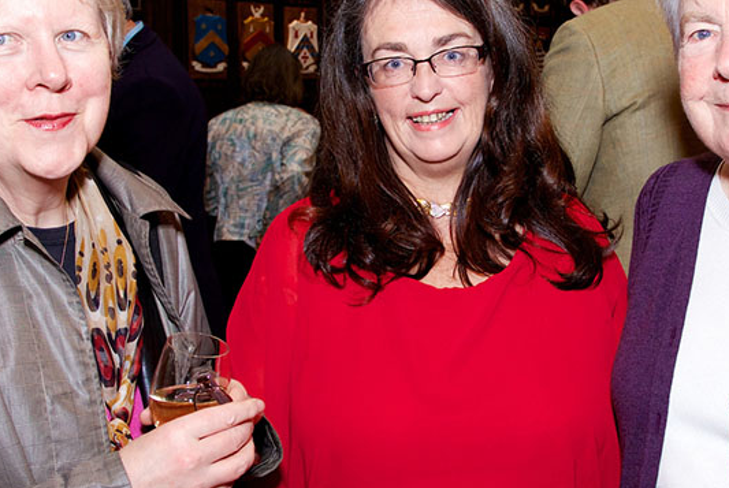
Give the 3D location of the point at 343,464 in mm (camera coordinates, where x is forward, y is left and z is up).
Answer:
(1674, 32, -340)

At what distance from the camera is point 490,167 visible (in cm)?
193

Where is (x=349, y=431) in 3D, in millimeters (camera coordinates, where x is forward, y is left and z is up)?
(1671, 23, -289)

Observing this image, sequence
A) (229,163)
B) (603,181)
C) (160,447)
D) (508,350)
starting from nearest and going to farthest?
(160,447) < (508,350) < (603,181) < (229,163)

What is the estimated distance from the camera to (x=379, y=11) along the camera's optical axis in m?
1.86

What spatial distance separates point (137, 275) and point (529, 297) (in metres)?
0.63

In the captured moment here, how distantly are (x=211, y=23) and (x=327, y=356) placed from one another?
5.15 meters

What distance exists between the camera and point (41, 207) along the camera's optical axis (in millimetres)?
1587

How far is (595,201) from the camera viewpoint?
288 centimetres

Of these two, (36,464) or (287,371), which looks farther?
(287,371)

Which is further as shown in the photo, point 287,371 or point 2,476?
point 287,371

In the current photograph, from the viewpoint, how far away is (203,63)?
259 inches

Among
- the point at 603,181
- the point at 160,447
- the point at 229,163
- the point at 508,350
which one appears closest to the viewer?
the point at 160,447

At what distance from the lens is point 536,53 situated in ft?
6.50

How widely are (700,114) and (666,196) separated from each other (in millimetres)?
243

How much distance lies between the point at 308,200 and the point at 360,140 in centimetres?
14

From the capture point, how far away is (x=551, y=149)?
196 cm

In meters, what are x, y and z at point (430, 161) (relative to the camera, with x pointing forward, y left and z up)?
(1.84, -0.11, 0.14)

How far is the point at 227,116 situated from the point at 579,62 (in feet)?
8.94

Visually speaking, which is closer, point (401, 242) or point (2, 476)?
point (2, 476)

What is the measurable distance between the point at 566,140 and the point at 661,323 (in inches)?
48.1

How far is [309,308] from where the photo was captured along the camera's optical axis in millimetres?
1761

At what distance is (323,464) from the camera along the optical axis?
1704 mm
